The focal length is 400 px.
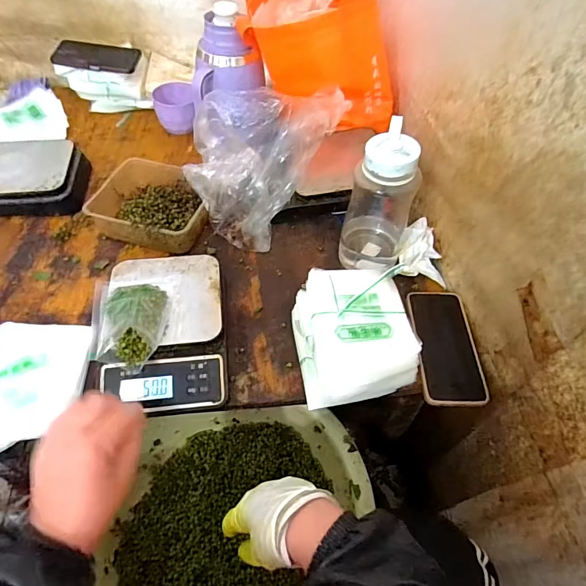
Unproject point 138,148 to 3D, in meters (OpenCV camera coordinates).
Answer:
(-0.307, -0.288, 0.802)

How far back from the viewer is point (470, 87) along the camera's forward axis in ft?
1.722

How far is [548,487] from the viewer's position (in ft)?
1.418

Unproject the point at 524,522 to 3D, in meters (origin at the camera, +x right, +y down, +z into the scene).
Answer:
(0.267, 0.265, 0.466)

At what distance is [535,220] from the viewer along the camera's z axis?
0.428 metres

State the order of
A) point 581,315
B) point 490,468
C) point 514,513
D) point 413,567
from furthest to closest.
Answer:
point 490,468 → point 514,513 → point 581,315 → point 413,567

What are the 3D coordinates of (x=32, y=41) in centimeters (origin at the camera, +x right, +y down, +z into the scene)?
(-55.2, -53.3, 85.5)

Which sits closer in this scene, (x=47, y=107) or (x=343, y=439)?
(x=343, y=439)

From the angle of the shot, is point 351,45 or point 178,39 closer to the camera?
point 351,45

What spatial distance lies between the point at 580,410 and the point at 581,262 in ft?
0.470

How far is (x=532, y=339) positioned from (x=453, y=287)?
181 mm

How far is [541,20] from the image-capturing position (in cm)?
39.7

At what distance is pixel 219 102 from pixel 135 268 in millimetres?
245

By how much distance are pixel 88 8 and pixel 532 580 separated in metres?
1.173

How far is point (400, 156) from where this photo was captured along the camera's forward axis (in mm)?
480

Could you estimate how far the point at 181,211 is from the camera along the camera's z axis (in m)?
0.645

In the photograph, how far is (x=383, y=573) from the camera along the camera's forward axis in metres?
0.312

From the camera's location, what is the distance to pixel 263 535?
36.8 centimetres

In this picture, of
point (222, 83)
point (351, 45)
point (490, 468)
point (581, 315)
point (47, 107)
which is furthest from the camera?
point (47, 107)

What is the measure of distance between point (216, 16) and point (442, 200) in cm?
48.2

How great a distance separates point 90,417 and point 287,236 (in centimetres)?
42.0

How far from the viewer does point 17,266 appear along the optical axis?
0.608 meters

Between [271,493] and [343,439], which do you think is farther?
[343,439]
